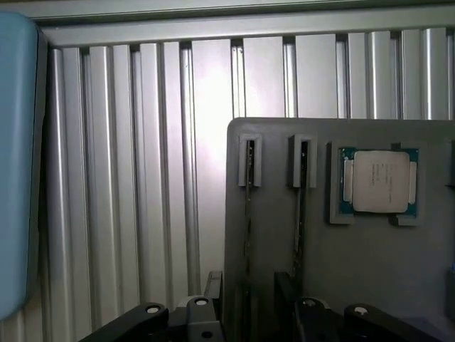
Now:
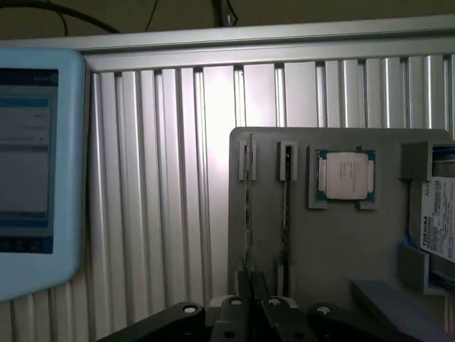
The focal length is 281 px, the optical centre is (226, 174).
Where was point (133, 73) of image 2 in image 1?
[103, 48]
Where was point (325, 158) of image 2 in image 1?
[352, 158]
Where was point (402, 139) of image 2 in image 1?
[452, 134]
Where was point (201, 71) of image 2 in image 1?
[190, 47]
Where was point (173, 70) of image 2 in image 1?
[154, 45]
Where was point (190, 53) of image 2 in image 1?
[175, 24]
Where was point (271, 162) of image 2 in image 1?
[279, 163]
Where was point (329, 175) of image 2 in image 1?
[357, 180]
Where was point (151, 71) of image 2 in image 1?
[127, 46]
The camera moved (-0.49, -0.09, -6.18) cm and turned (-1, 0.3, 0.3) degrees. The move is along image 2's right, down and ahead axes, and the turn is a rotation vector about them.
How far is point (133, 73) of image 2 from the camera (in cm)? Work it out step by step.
In image 1: (103, 48)
Lens distortion: small
With the camera's turn undone = (103, 48) rotated by (1, -0.3, -0.3) degrees = (100, 42)
Shift in x = 100 − 133 = -33 px
Pixels from centre = 100 − 226 = -126 px
Depth = (focal length × move right − pixels from centre × move ahead) ÷ shift = (281 × (-0.49) − (-126) × (-6.18)) ÷ (-33) = (-137.69 − 778.68) ÷ (-33) = -916.37 ÷ (-33) = 27.8 cm
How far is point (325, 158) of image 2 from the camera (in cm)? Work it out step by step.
In image 1: (352, 158)
Lens distortion: small
With the camera's turn undone = (352, 158) rotated by (1, -0.3, -0.3) degrees = (350, 152)
Shift in x = 350 − 325 = 25 px
Pixels from centre = 350 − 226 = 124 px
Depth = (focal length × move right − pixels from centre × move ahead) ÷ shift = (281 × (-0.49) − 124 × (-6.18)) ÷ 25 = (-137.69 − (-766.32)) ÷ 25 = 628.63 ÷ 25 = 25.1 cm
